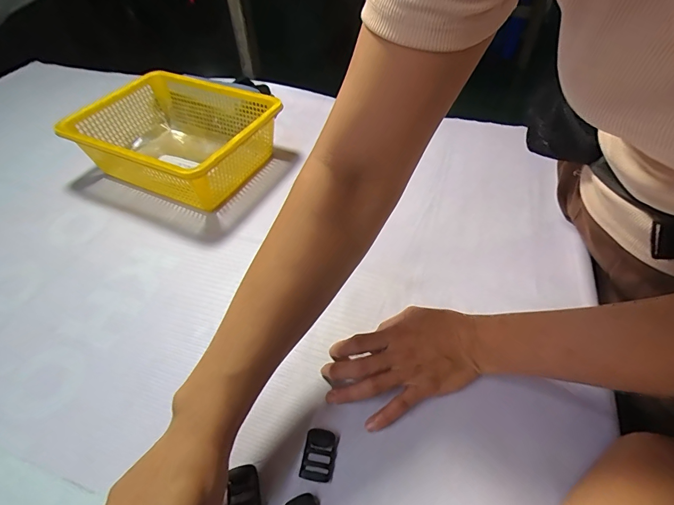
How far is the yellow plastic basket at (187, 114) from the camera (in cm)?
57.2
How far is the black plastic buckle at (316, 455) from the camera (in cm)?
31.0
